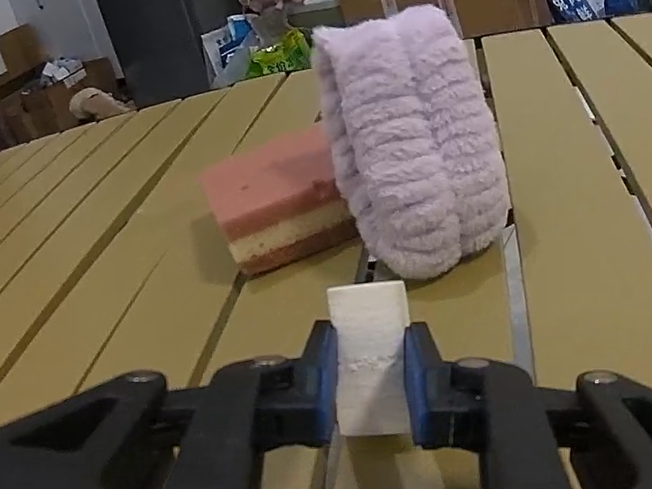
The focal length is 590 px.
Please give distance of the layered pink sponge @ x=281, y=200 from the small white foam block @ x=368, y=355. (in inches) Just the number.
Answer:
5.0
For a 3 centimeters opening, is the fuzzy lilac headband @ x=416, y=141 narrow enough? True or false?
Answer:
false
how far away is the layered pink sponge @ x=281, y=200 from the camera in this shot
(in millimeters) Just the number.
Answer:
251
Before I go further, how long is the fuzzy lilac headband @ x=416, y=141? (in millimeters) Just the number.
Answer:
101
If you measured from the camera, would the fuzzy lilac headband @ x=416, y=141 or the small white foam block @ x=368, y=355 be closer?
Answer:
small white foam block
